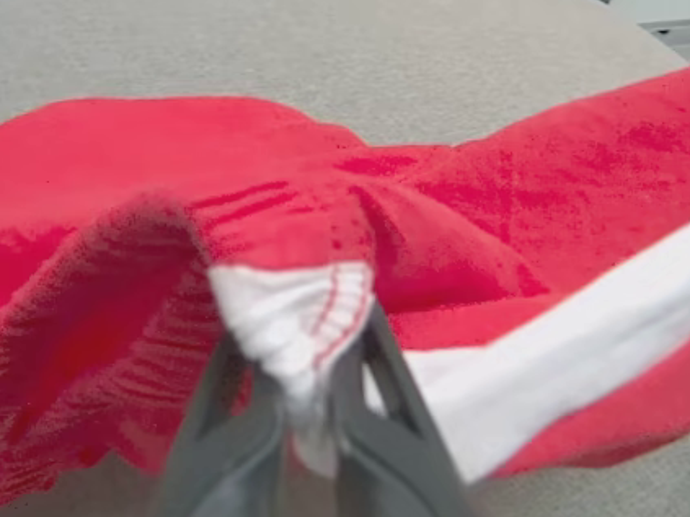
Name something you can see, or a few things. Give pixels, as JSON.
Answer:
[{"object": "garment", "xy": [291, 317]}]

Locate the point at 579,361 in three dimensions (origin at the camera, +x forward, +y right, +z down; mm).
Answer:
(123, 36, 16)

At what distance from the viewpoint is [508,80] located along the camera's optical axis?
530 millimetres

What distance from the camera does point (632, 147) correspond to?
202mm

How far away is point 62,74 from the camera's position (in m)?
0.379

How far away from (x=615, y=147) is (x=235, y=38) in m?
0.307

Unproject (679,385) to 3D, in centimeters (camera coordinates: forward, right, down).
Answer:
(14.4, 6.0, 2.3)

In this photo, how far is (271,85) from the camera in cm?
42.9

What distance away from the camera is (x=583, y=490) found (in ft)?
1.018

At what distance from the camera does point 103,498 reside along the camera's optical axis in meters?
0.241

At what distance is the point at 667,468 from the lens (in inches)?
13.18

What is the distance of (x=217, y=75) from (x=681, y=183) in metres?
0.280

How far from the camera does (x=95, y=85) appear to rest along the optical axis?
0.380 meters

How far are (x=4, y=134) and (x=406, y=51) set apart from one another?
0.918 ft
